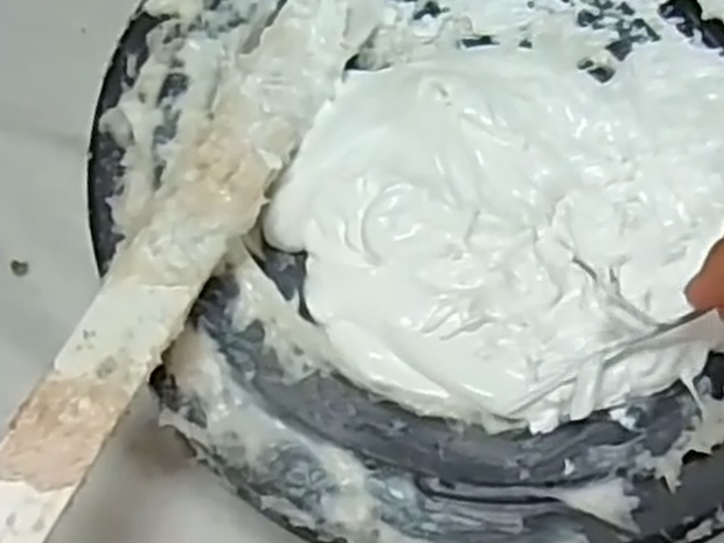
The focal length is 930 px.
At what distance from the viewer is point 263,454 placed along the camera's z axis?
0.934ft

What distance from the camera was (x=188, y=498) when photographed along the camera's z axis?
1.043ft

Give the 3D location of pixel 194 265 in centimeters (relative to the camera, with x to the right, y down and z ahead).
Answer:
(-4.9, -0.2, 28.1)

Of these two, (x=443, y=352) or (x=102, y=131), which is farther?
(x=102, y=131)

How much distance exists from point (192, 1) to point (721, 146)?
19.3cm

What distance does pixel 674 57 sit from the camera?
33.0 centimetres

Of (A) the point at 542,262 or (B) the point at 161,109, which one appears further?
(B) the point at 161,109

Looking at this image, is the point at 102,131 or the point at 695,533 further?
the point at 102,131

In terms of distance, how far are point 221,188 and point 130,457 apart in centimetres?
9.6

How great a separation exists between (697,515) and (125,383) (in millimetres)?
166

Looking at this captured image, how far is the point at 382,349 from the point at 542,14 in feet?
0.483

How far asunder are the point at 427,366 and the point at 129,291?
3.55 inches

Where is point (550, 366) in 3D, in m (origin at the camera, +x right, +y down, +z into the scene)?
(0.058, 0.028, 0.283)

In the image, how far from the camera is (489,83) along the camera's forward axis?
0.316 metres

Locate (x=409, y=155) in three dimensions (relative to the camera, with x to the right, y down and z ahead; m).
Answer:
(0.016, -0.038, 0.304)

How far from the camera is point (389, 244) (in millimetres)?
294

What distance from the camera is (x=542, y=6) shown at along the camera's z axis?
0.348 m

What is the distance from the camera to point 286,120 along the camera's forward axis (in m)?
0.308

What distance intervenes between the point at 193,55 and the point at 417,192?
0.098 meters

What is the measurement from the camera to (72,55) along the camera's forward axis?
0.374 meters

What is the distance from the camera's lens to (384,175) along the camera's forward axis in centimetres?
30.2
